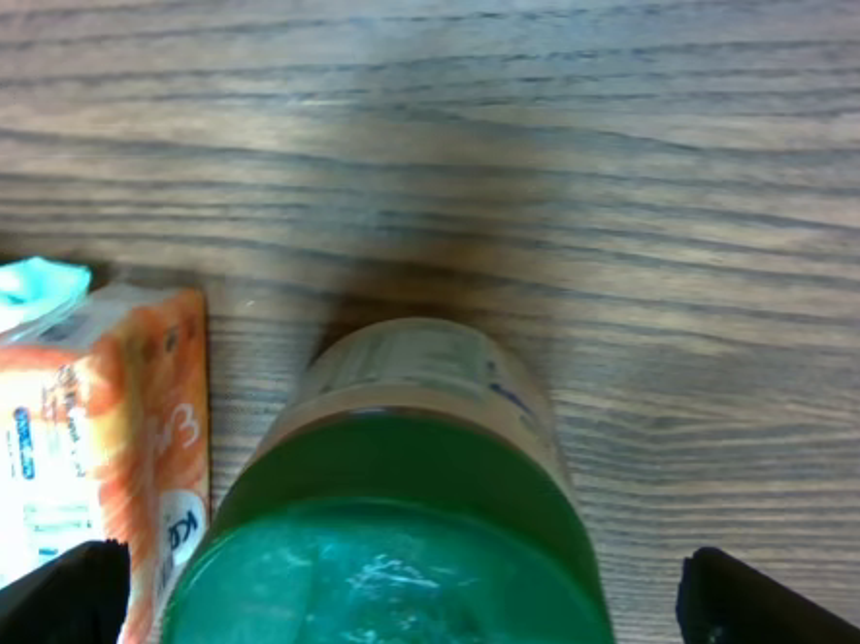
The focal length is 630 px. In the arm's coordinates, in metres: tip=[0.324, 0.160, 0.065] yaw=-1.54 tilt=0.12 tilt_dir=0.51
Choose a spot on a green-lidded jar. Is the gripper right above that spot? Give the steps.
Green-lidded jar: at (387, 580)
Spot straight below the gripper: (404, 577)
Error right in the picture ≈ -0.001 m
Error up in the picture ≈ 0.011 m
Picture right, in the arm's axes = (cos(yaw), sin(yaw)) = (cos(-1.54), sin(-1.54)) = (0.031, -1.000)
Picture up, in the arm's axes = (-sin(yaw), cos(yaw)) = (1.000, 0.031)
Move = error right × picture right + error up × picture up = -0.001 × (0.031, -1.000) + 0.011 × (1.000, 0.031) = (0.011, 0.001) m
Target = tip + move = (0.324, 0.160) + (0.011, 0.001) = (0.335, 0.161) m
Length of the move = √(0.011² + 0.001²) = 0.011 m
Lined up (within 0.02 m)? 0.011 < 0.02, so yes
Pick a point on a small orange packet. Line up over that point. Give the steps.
Small orange packet: at (98, 377)
Spot straight below the gripper: (404, 577)
Error right in the picture ≈ -0.058 m
Error up in the picture ≈ 0.021 m
Picture right, in the arm's axes = (cos(yaw), sin(yaw)) = (cos(-1.54), sin(-1.54)) = (0.031, -1.000)
Picture up, in the arm's axes = (-sin(yaw), cos(yaw)) = (1.000, 0.031)
Move = error right × picture right + error up × picture up = -0.058 × (0.031, -1.000) + 0.021 × (1.000, 0.031) = (0.019, 0.059) m
Target = tip + move = (0.324, 0.160) + (0.019, 0.059) = (0.343, 0.219) m
Length of the move = √(0.019² + 0.059²) = 0.062 m
Already lined up (within 0.02 m)? 0.062 ≥ 0.02, so no
